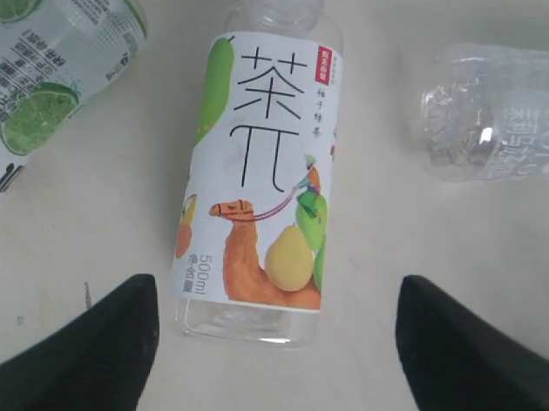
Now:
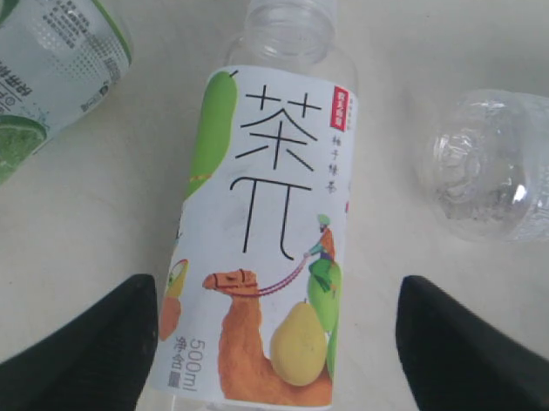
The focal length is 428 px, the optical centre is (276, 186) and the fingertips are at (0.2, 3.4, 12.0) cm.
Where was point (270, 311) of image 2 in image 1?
[265, 232]
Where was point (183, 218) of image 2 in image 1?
[192, 161]
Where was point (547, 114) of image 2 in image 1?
[512, 62]
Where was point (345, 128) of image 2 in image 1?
[329, 82]
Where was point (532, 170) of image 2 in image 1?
[498, 112]
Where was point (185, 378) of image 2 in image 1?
[196, 284]
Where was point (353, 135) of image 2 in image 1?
[338, 88]
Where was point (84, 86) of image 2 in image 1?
[107, 57]
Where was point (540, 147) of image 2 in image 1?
[505, 92]
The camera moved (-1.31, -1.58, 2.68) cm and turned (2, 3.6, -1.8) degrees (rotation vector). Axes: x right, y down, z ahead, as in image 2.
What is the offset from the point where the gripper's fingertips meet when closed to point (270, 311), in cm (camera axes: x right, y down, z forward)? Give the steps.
In image 1: (265, 232)
Lens distortion: small
Without the rotation = (265, 232) rotated by (-2, -3.6, 1.8) degrees = (236, 247)
Shift in y = 247 − 311 = -64 px
Pixels from centre = 247 − 186 = 61 px
Depth = (focal length × move down − pixels from centre × move ahead) ÷ shift = (428 × (-1.58) − 61 × 2.68) ÷ (-64) = (-676.24 − 163.48) ÷ (-64) = -839.72 ÷ (-64) = 13.1 cm
Right of the camera = (x − centre x) × depth ÷ focal length = (270 − 276) × 13.1 ÷ 428 = -0.2 cm
Down from the camera = (y − centre y) × depth ÷ focal length = (311 − 186) × 13.1 ÷ 428 = 3.8 cm
Offset = (right, down, depth) − fingertips = (-0.2, 3.8, 13.1) − (0.2, 3.4, 12.0) = (-0.4, 0.4, 1.1) cm
Between the fingers? maybe
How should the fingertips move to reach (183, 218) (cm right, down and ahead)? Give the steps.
In image 1: (192, 161)
Lens distortion: small
Without the rotation = (192, 161) rotated by (-2, -3.6, 1.8) degrees = (164, 173)
Shift in y = 173 − 218 = -45 px
Pixels from centre = 173 − 186 = -13 px
Depth = (focal length × move down − pixels from centre × move ahead) ÷ shift = (428 × (-1.58) − (-13) × 2.68) ÷ (-45) = (-676.24 − (-34.84)) ÷ (-45) = -641.4 ÷ (-45) = 14.3 cm
Right of the camera = (x − centre x) × depth ÷ focal length = (183 − 276) × 14.3 ÷ 428 = -3.1 cm
Down from the camera = (y − centre y) × depth ÷ focal length = (218 − 186) × 14.3 ÷ 428 = 1.1 cm
Offset = (right, down, depth) − fingertips = (-3.1, 1.1, 14.3) − (0.2, 3.4, 12.0) = (-3.3, -2.3, 2.3) cm
Between the fingers? no
